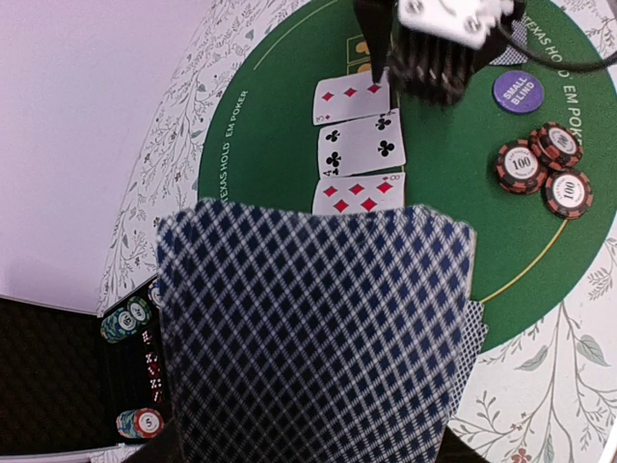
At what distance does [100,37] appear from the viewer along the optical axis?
429 millimetres

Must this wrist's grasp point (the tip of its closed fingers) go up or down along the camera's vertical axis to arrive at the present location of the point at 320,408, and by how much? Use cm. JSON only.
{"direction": "up", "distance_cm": 1.7}

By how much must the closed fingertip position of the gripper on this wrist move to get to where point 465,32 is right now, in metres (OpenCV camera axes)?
(0.064, -0.130, 0.013)

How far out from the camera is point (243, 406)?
0.06 meters

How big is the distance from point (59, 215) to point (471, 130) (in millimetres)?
581

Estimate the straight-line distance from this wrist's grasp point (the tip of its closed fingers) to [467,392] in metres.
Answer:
0.17

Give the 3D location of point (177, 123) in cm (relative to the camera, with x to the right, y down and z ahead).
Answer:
(-21.1, -16.9, 49.6)

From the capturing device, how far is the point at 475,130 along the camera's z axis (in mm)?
245

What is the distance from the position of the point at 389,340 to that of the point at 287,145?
1.041 ft

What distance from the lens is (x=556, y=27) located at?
217mm

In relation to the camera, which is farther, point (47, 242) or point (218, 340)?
point (47, 242)

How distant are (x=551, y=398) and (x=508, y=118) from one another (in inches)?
8.80

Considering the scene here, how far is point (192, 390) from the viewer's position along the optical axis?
0.06m

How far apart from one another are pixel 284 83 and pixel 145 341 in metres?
0.37

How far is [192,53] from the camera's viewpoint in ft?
1.81

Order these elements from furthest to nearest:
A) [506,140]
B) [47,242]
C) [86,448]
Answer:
[47,242] → [86,448] → [506,140]

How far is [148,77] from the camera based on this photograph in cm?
52.9

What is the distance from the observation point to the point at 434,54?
4.31 inches

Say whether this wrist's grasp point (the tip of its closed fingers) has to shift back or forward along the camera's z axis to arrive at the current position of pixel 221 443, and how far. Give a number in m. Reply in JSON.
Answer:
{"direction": "back", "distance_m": 0.038}

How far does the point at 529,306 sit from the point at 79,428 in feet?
1.69

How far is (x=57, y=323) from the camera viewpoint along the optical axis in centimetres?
35.3

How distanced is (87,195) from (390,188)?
1.608ft

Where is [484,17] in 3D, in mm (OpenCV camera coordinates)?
(79, -93, 111)

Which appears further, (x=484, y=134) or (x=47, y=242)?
(x=47, y=242)

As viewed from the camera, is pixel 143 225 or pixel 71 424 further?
pixel 143 225

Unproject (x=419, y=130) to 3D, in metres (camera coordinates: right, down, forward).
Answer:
(0.101, -0.086, 0.273)

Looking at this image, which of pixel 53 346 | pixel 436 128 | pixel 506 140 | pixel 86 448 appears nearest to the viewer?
pixel 506 140
